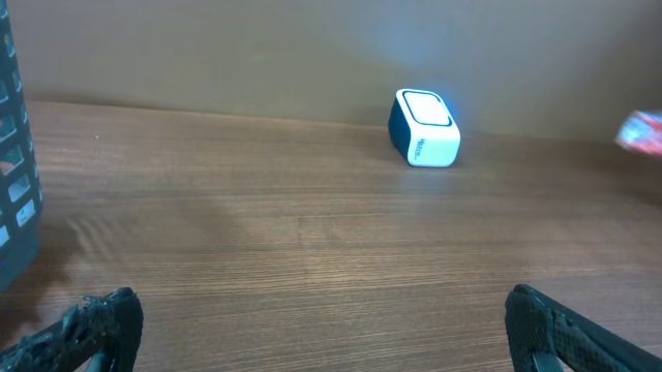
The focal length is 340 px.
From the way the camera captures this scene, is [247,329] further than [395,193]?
No

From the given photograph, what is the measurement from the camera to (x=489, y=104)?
2.212 feet

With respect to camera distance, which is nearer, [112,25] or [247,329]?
[247,329]

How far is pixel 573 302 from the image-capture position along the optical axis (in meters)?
0.340

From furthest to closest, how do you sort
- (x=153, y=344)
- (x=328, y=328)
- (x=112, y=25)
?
(x=112, y=25) → (x=328, y=328) → (x=153, y=344)

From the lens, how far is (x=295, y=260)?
32.6cm

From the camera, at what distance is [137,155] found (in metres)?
0.431

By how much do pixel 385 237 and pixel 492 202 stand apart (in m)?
0.203

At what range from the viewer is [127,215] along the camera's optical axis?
340mm

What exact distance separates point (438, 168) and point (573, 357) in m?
0.491

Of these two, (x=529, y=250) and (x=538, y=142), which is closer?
(x=529, y=250)

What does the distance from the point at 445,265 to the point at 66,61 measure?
1.974ft

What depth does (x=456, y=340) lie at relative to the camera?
0.919 ft

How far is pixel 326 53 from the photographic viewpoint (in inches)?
22.04

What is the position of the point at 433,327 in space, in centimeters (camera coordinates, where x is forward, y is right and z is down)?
(28.8, 8.8, 12.1)

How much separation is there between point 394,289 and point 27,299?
29.5 cm

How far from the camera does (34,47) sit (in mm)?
480

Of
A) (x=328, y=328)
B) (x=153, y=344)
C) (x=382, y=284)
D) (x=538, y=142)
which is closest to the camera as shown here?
(x=153, y=344)

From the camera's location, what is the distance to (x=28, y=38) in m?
0.473

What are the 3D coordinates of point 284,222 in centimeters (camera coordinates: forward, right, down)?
(37.0, -5.2, 3.9)

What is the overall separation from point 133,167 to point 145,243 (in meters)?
0.141

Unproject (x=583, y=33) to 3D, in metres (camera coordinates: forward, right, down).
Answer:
(0.624, 0.474, -0.289)

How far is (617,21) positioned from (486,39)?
26.0 centimetres
